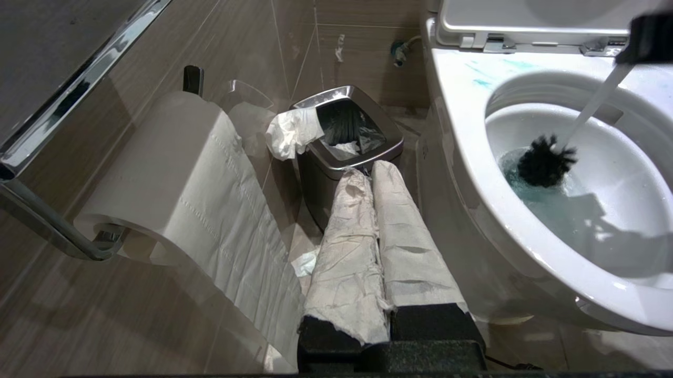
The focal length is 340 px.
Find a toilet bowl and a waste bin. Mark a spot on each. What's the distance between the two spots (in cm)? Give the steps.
Toilet bowl: pixel (557, 252), depth ≈ 38.2 cm
Waste bin: pixel (363, 139), depth ≈ 78.3 cm
Offset in the image plane ≈ 26.5 cm
Depth offset = 78.3 - 38.2 = 40.1 cm
Straight-line distance = √(offset in the image plane² + depth offset²) = √(26.5² + 40.1²) = 48.1 cm
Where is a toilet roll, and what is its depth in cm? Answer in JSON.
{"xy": [179, 190], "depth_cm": 20.8}
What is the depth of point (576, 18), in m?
0.561
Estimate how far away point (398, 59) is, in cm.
104.1
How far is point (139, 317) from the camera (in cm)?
32.3
